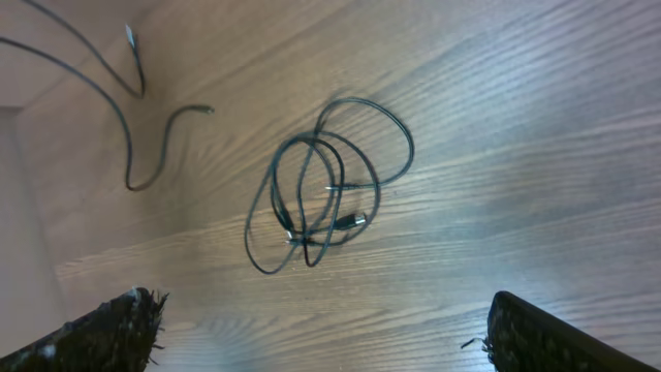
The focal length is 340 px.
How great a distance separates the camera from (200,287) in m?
0.580

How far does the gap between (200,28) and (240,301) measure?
435 mm

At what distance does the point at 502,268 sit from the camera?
0.363 metres

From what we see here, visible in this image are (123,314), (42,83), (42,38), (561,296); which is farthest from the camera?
(42,83)

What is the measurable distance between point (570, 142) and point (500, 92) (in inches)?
3.22

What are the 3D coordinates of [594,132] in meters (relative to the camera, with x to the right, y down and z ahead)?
(0.252, -0.049, 0.313)

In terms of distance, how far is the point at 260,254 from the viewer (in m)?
0.512

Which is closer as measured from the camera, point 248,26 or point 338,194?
point 338,194

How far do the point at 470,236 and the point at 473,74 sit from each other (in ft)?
0.574

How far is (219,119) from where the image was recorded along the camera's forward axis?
1.699ft

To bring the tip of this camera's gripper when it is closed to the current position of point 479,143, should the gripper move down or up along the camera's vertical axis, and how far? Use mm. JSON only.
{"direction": "up", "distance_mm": 79}

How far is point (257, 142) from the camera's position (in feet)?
1.608

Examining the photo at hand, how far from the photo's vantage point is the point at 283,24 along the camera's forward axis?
448 millimetres

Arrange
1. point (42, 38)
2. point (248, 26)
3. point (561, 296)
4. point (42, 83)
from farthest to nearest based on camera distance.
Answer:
point (42, 83) → point (42, 38) → point (248, 26) → point (561, 296)

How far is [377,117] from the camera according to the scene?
0.406 metres

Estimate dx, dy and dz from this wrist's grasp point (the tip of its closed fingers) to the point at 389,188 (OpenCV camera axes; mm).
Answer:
(76, -30, 314)

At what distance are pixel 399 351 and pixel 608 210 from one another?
0.282 meters

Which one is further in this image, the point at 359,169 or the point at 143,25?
the point at 143,25

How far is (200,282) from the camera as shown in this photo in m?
0.579

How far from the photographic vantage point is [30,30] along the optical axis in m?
0.543

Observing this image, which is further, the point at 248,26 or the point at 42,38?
the point at 42,38

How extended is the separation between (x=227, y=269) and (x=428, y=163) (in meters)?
0.360

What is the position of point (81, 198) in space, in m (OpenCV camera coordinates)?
(-0.533, 0.032, 0.719)

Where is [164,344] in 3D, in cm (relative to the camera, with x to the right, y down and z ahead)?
(-31.6, 31.1, 64.5)

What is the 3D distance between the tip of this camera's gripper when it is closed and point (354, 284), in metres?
0.367

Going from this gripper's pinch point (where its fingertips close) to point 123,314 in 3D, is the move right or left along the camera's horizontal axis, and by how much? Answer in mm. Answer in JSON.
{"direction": "left", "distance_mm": 48}

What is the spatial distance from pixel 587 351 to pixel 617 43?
1.162 feet
